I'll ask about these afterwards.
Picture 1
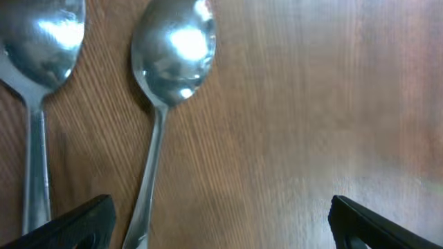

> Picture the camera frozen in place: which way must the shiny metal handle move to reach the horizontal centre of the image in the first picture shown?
Right.
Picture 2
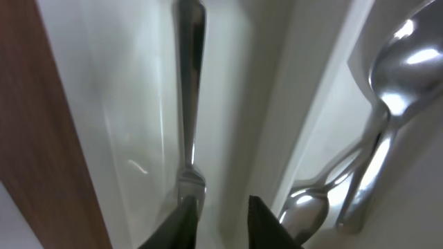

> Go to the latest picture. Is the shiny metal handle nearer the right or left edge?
Right.
